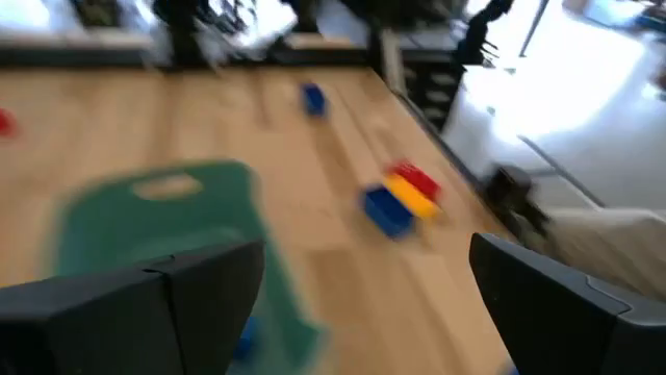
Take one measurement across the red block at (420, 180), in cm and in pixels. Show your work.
Real size ≈ 6.5 cm
Opposite edges: (394, 164), (438, 192)
Size in the image = √((438 - 394)² + (192 - 164)²) = 52 px
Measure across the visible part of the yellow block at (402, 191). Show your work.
Real size ≈ 7.1 cm
Opposite edges: (386, 177), (432, 216)
Size in the image = √((432 - 386)² + (216 - 177)²) = 60 px
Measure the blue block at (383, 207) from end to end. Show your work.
Real size ≈ 6.4 cm
Opposite edges: (367, 190), (406, 232)
Size in the image = √((406 - 367)² + (232 - 190)²) = 57 px
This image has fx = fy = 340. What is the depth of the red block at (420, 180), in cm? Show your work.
Depth = focal length · real size / size in the image = 340 · 6.5 / 52 = 42.5 cm
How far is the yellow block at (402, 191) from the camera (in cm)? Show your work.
Depth = focal length · real size / size in the image = 340 · 7.1 / 60 = 40.2 cm
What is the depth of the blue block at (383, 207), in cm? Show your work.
Depth = focal length · real size / size in the image = 340 · 6.4 / 57 = 38.2 cm
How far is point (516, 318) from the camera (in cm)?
8.3
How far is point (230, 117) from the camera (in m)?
0.506
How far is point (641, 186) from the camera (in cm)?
187.1
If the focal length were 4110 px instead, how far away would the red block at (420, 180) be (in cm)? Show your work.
Depth = focal length · real size / size in the image = 4110 · 6.5 / 52 = 513.8 cm
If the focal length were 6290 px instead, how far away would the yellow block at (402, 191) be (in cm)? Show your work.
Depth = focal length · real size / size in the image = 6290 · 7.1 / 60 = 744.3 cm
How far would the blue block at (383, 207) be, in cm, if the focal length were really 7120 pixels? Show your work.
Depth = focal length · real size / size in the image = 7120 · 6.4 / 57 = 799.4 cm
